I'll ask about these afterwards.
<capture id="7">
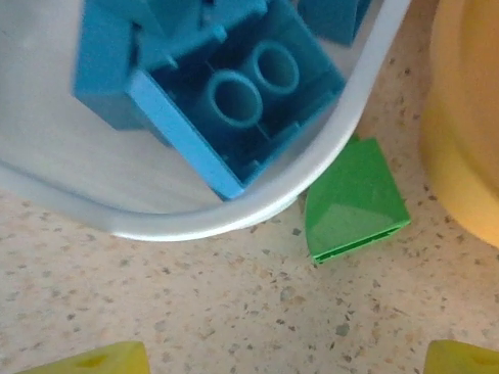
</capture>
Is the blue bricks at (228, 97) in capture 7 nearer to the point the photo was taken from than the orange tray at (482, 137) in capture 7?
No
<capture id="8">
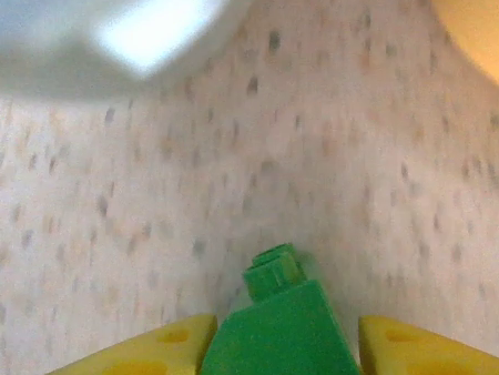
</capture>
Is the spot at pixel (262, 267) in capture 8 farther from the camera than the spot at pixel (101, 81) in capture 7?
No
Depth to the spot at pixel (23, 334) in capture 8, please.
11.0 cm
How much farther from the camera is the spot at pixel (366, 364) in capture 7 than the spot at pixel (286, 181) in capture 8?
3.2 cm
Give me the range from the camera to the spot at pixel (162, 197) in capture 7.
16.2 cm
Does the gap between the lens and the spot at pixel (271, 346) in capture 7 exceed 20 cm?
No
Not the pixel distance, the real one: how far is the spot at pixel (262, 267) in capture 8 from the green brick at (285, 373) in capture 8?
2.0 cm
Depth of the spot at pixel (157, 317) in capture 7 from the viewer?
15.0 cm
